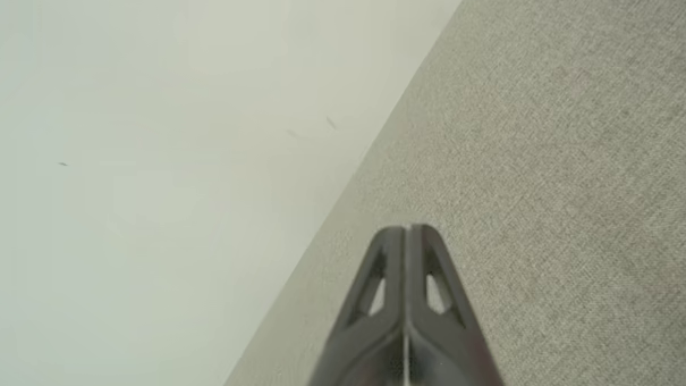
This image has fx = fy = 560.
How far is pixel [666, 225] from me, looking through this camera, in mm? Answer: 176
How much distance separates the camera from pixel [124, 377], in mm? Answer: 798
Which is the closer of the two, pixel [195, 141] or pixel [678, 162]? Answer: pixel [678, 162]
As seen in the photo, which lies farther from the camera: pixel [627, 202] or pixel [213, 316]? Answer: pixel [213, 316]
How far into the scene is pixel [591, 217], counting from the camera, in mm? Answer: 210
